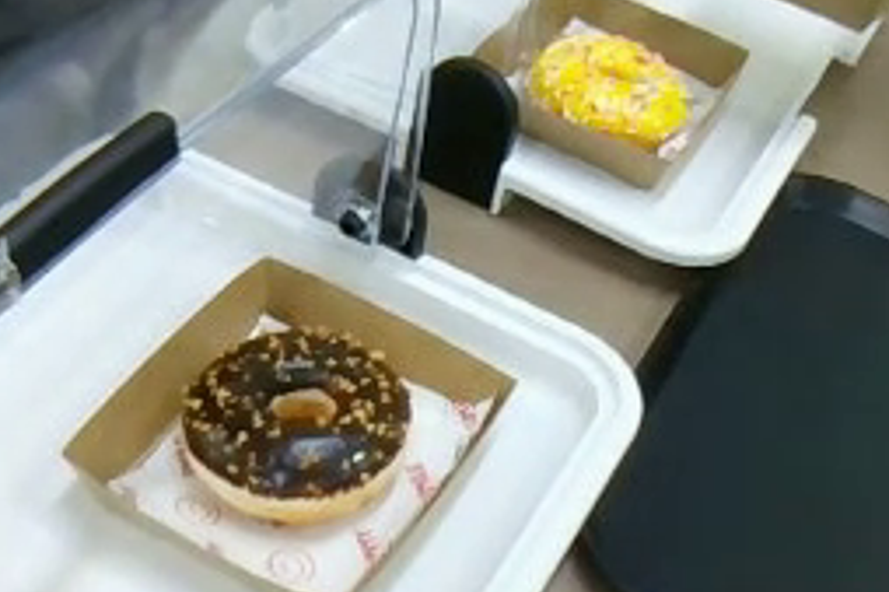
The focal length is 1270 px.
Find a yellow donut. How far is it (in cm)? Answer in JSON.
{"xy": [603, 82], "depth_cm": 69.7}
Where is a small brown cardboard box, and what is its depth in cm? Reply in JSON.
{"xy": [687, 47], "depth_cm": 77.5}
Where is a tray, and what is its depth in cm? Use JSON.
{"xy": [876, 492], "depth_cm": 58.9}
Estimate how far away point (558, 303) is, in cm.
62.6
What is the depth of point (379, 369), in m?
0.528
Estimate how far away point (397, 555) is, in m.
0.503
